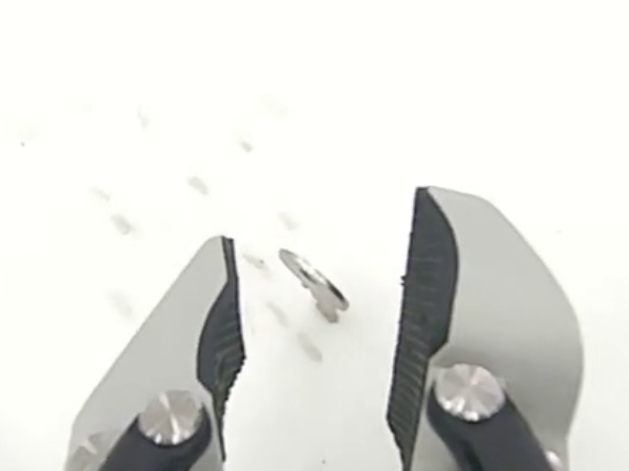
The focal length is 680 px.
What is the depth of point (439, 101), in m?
0.174
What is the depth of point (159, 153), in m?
0.193
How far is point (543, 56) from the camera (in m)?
0.170
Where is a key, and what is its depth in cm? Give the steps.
Location: (321, 284)
Endpoints: (291, 251), (341, 315)
Apparent size = √((341 - 291)² + (315 - 251)²) = 81 px
Real size ≈ 2.0 cm
Distance from the camera = focal length × real size / apparent size = 680 × 2.0 / 81 = 16.8 cm
